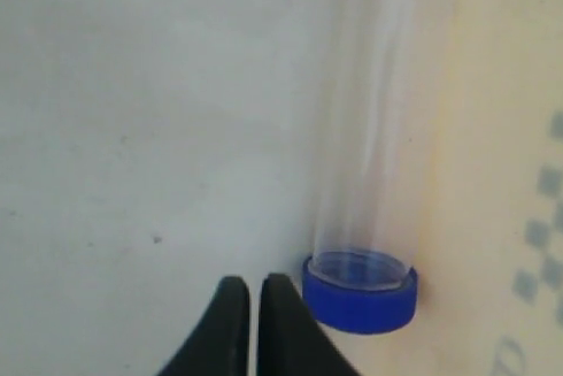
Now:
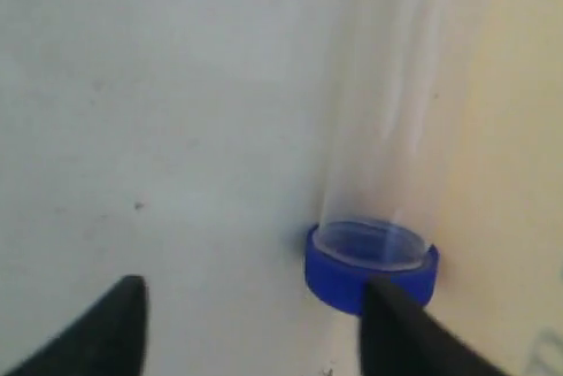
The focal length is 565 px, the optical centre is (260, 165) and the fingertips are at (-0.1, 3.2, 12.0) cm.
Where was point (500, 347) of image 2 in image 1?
[470, 352]
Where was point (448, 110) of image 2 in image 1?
[421, 151]
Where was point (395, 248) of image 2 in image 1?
[378, 272]
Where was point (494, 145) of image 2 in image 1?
[457, 178]
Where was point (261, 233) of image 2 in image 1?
[263, 260]
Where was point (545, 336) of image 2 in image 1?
[503, 342]
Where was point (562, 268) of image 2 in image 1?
[512, 282]
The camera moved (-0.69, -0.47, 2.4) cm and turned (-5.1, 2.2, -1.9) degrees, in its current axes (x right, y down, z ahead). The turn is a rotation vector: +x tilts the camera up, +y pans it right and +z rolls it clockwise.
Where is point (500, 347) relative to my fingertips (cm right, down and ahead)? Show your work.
In image 1: (470, 352)
Lens distortion: small
Without the rotation = (470, 352) rotated by (5.1, -2.2, 1.9) degrees = (436, 302)
Shift in x = 436 − 500 = -64 px
Pixels from centre = 436 − 260 = 176 px
Depth = (focal length × move right − pixels from centre × move ahead) / shift = (565 × (-0.69) − 176 × 2.4) / (-64) = (-389.85 − 422.4) / (-64) = -812.25 / (-64) = 12.7 cm
Right of the camera = (x − centre x) × depth / focal length = (500 − 260) × 12.7 / 565 = 5.4 cm
Down from the camera = (y − centre y) × depth / focal length = (347 − 165) × 12.7 / 565 = 4.1 cm
From the fingertips = (right, down, depth) − fingertips = (5.4, 4.1, 12.7) − (-0.1, 3.2, 12.0) = (5.5, 0.9, 0.7) cm
Would closing now pinch that exact spot? no
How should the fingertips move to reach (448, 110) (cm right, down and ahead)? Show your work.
In image 1: (421, 151)
Lens distortion: small
Without the rotation = (421, 151) rotated by (5.1, -2.2, 1.9) degrees = (400, 106)
Shift in x = 400 − 448 = -48 px
Pixels from centre = 400 − 260 = 140 px
Depth = (focal length × move right − pixels from centre × move ahead) / shift = (565 × (-0.69) − 140 × 2.4) / (-48) = (-389.85 − 336) / (-48) = -725.85 / (-48) = 15.1 cm
Right of the camera = (x − centre x) × depth / focal length = (448 − 260) × 15.1 / 565 = 5.0 cm
Down from the camera = (y − centre y) × depth / focal length = (110 − 165) × 15.1 / 565 = -1.5 cm
From the fingertips = (right, down, depth) − fingertips = (5.0, -1.5, 15.1) − (-0.1, 3.2, 12.0) = (5.1, -4.7, 3.1) cm
Would closing now pinch that exact spot? no
